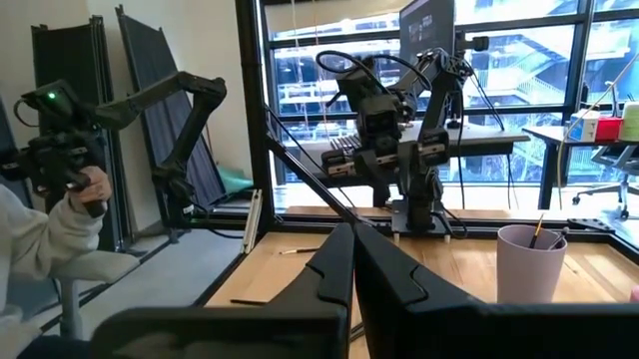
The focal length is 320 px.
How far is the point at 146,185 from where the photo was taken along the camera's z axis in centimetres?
284.4

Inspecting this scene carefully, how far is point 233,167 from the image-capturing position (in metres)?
3.488

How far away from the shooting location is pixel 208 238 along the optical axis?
2686 millimetres

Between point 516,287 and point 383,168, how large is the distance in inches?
9.05

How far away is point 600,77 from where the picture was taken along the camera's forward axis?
3.070 metres

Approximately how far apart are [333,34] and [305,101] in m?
0.772

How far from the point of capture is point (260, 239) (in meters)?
0.749

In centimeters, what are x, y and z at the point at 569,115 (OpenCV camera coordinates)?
(242.2, -63.6, 318.8)

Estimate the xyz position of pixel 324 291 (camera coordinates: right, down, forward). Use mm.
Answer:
(0, 21, 61)

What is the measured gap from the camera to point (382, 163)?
46.5cm

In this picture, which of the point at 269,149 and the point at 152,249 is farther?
the point at 152,249

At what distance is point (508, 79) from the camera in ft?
10.673

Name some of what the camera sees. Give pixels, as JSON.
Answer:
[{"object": "person", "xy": [50, 239]}]

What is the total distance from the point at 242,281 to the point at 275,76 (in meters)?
3.385

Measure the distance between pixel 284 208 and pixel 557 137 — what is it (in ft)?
6.619

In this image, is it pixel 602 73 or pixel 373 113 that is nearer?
pixel 373 113

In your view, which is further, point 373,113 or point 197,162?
point 197,162

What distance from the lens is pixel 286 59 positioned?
3574 mm
